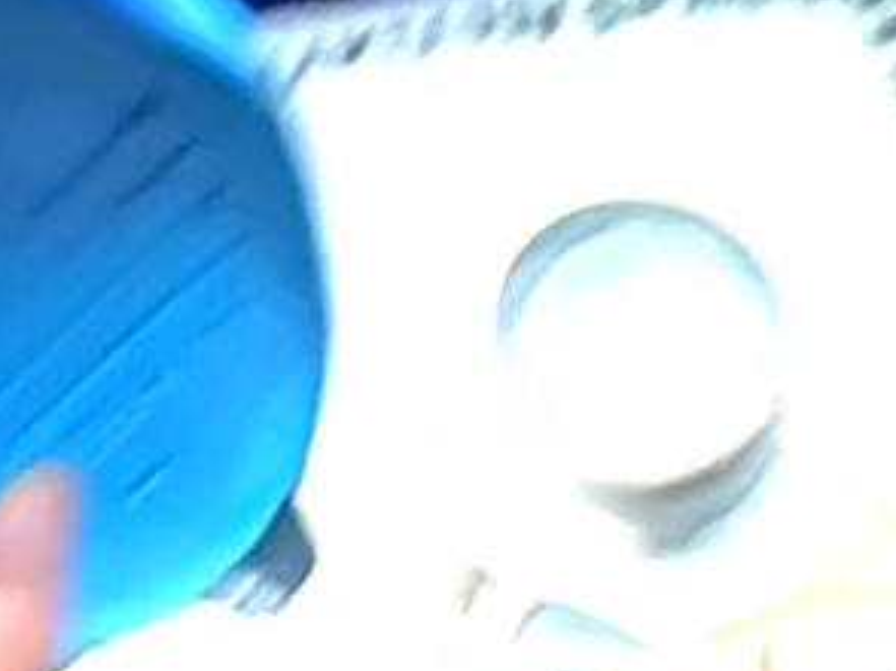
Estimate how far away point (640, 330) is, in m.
0.481
